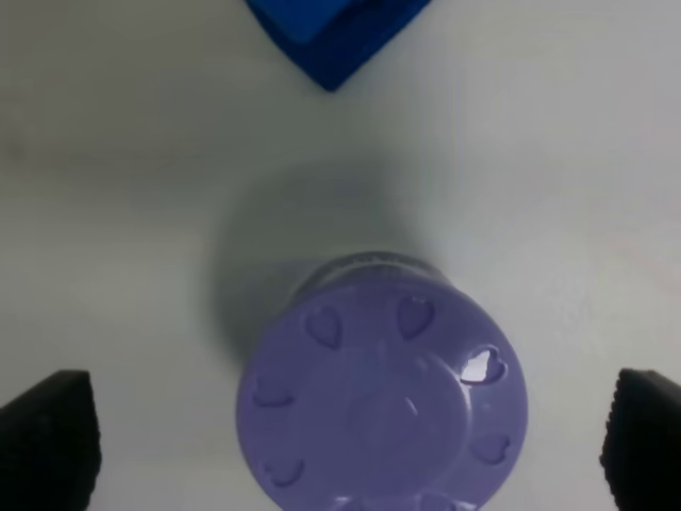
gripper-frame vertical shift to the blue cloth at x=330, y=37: 60 millimeters up.
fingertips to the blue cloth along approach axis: 93 millimeters.
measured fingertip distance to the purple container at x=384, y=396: 38 millimeters.
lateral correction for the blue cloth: 3 millimeters to the left.
